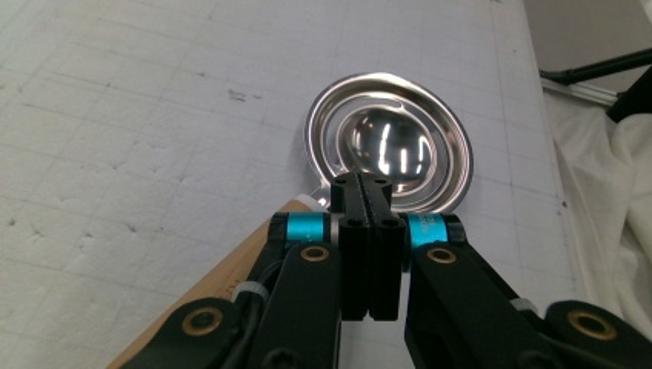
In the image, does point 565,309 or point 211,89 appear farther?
point 211,89

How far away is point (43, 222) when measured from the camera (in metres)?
0.117

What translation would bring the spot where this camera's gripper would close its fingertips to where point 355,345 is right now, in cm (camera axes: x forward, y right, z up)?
(0.0, 0.1, -4.8)

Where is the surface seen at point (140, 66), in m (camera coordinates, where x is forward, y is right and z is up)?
(0.157, -0.088, 0.056)

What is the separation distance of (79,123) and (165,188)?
48 mm

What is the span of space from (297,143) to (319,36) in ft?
0.249

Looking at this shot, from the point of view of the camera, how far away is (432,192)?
126mm

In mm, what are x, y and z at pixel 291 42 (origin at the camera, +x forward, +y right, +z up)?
(181, -19, 77)

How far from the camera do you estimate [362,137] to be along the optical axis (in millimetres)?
144

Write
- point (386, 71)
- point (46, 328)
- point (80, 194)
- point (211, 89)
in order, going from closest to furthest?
point (46, 328) → point (80, 194) → point (211, 89) → point (386, 71)

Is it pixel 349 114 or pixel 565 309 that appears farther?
pixel 349 114

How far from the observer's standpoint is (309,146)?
0.445ft

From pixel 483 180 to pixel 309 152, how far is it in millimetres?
84

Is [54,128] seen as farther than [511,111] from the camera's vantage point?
No

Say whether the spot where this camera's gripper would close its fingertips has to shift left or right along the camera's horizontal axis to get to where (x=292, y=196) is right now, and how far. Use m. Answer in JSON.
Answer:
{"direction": "left", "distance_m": 0.023}

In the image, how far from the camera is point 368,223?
0.078 m

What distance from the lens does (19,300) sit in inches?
4.12

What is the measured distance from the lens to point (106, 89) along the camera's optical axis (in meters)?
0.147

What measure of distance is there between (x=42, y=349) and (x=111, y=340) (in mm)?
18

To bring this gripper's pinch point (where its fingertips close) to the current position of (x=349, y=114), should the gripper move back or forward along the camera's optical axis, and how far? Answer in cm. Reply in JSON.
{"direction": "forward", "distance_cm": 3.7}

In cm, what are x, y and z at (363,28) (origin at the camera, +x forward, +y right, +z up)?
(19.7, 2.2, 9.2)

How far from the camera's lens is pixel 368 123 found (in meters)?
0.148

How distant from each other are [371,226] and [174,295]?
0.076 metres

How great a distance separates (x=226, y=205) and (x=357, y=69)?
0.101m

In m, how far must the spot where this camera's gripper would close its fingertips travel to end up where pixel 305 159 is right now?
0.040

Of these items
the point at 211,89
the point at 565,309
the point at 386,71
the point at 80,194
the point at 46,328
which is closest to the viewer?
the point at 565,309

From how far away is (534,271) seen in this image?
0.454 ft
